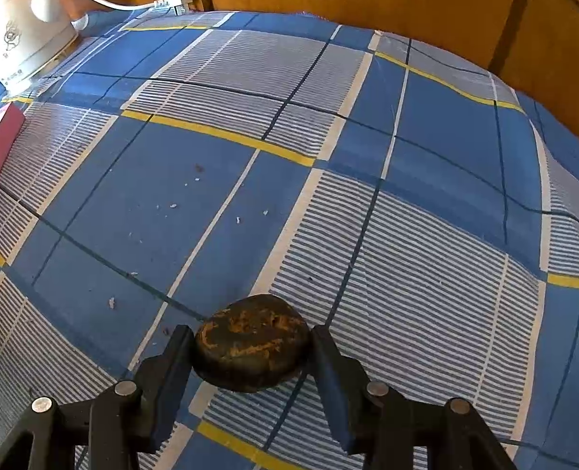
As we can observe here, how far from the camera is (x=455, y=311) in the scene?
13.6cm

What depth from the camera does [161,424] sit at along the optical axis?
0.062 m

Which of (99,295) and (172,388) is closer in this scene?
(172,388)

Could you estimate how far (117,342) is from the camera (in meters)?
0.124

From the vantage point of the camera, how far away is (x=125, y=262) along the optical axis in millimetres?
144

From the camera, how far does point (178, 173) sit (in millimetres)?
172

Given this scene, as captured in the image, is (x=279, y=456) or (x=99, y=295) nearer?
(x=279, y=456)

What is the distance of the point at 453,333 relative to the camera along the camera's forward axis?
0.131 metres

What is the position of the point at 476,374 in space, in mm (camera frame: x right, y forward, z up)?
(103, 120, -70)

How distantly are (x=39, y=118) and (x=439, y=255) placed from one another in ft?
1.232

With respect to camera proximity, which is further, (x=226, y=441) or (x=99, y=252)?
(x=99, y=252)

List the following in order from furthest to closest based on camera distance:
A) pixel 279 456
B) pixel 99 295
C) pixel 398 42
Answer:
pixel 398 42
pixel 99 295
pixel 279 456

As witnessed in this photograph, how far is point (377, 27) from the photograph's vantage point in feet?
0.907

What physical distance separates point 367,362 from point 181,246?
0.112 meters

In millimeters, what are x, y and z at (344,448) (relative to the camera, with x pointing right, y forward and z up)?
(17, 64, -58)

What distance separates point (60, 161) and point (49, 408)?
0.682 feet

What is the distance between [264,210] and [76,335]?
0.129 metres

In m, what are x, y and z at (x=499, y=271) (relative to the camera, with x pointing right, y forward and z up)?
(0.130, 0.145, -0.019)

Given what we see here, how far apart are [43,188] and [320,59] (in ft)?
0.843

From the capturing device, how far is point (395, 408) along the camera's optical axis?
69 mm

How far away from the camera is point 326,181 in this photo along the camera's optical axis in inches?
6.64

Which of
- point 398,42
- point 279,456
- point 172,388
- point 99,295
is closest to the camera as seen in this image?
point 172,388

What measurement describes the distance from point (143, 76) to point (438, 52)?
0.310 m
